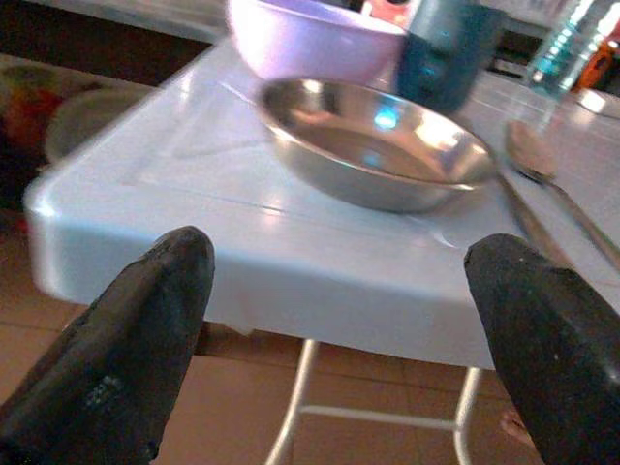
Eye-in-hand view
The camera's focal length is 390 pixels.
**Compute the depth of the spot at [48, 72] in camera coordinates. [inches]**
Roughly 38.1 in.

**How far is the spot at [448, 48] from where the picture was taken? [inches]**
Around 12.1 in.

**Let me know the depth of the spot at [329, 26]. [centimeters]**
Looks like 26.7 cm.

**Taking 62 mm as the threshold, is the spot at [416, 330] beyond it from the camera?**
yes

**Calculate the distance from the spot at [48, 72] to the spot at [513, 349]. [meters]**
Straight line: 1.203 m.

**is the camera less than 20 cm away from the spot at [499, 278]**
yes

